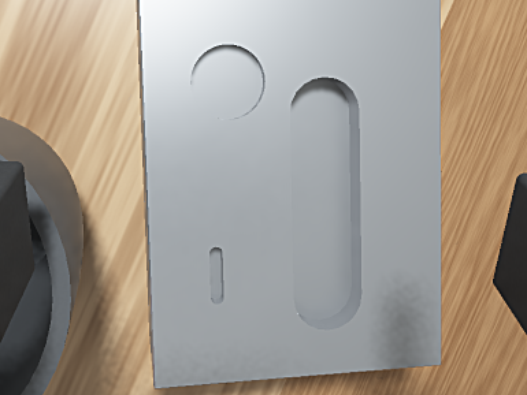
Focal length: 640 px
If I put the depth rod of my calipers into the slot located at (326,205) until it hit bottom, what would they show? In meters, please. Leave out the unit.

0.011

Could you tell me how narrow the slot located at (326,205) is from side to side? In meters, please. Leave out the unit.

0.025

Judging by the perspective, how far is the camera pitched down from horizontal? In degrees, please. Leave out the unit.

75

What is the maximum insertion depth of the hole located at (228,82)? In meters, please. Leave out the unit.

0.004

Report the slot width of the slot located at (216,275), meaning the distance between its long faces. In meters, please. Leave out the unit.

0.005

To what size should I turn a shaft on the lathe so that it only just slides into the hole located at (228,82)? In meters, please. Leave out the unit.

0.026

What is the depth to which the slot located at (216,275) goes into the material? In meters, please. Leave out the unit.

0.006

